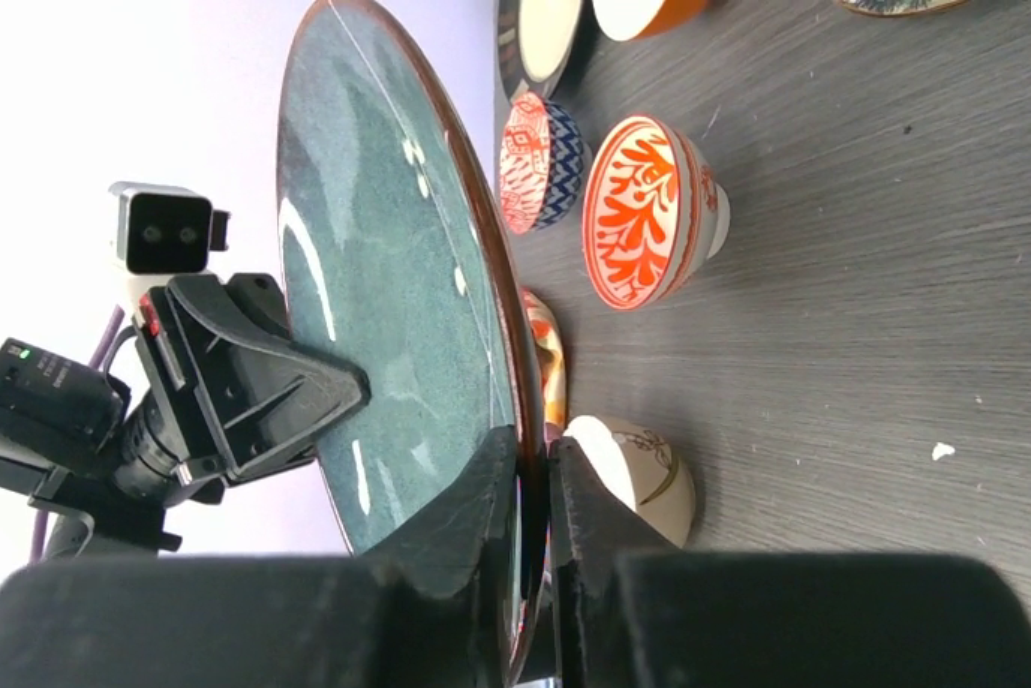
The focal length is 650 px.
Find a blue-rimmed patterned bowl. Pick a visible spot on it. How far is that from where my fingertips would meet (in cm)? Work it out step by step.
Where the fingertips would meet: pixel (533, 446), depth ≈ 14.9 cm
Blue-rimmed patterned bowl: pixel (529, 179), depth ≈ 58.0 cm
Forward = object depth − fingertip depth = 58.0 − 14.9 = 43.1 cm
Right of the fingertips ≈ -1.2 cm
Down from the fingertips ≈ -18.7 cm
Distance = √(forward² + right² + down²) = √(43.1² + (-1.2)² + (-18.7)²) = 47.0 cm
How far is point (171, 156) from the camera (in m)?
0.729
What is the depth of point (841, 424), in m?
0.316
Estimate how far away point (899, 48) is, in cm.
28.1
